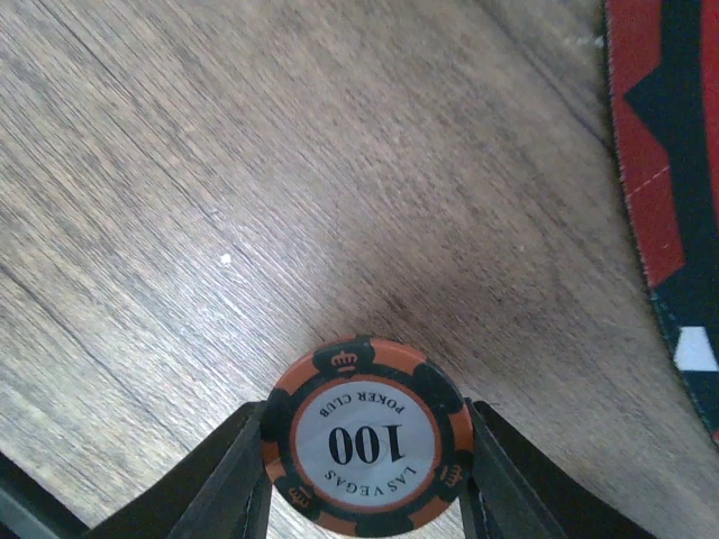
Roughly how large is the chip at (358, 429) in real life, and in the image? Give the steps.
True size: about 4.1 cm
Endpoints: (294, 365), (442, 513)
Size in pixels = sqrt((442 - 294)^2 + (513 - 365)^2) = 209 px
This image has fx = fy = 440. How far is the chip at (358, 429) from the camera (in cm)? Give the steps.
Distance = focal length * true size / size in pixels = 440 * 4.1 / 209 = 8.6 cm
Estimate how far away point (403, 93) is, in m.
0.109
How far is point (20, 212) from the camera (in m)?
0.118
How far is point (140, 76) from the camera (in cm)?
11.2
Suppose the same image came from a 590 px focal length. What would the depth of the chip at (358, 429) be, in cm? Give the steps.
Distance = focal length * true size / size in pixels = 590 * 4.1 / 209 = 11.6 cm
